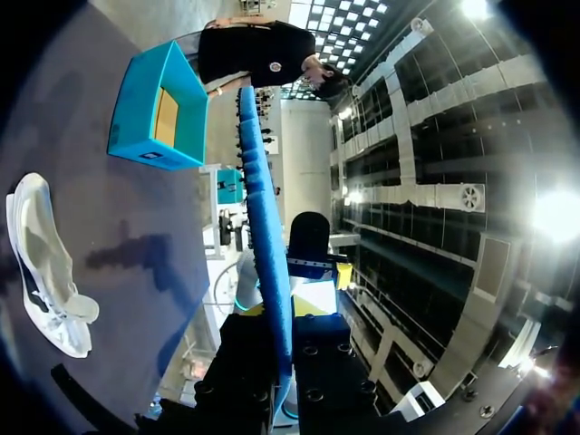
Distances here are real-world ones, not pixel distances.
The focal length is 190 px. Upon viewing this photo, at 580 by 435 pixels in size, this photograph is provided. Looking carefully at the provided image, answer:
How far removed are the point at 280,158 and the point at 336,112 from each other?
340.7 cm

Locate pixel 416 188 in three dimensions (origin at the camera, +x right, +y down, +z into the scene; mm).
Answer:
(3595, -956, 4449)

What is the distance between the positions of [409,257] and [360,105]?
5.921 m

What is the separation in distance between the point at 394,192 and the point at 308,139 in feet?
13.796

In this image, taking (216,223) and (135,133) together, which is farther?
(216,223)

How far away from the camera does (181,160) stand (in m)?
0.508

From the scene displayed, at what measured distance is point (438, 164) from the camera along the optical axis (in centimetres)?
364.7

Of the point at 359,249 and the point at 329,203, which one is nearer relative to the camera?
the point at 359,249

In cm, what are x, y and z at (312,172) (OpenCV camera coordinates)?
(99.2, -204.2, 769.6)

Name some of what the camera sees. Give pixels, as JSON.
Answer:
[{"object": "insole", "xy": [264, 208]}, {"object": "shoe", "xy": [41, 263]}]

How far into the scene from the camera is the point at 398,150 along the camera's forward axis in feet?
16.195

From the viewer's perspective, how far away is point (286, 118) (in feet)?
24.034

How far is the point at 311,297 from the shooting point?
6.508ft

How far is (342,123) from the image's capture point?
743.9 centimetres

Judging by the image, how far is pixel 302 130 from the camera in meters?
7.460

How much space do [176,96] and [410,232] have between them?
5852mm

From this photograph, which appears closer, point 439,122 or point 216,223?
point 216,223

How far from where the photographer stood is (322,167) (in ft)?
25.353
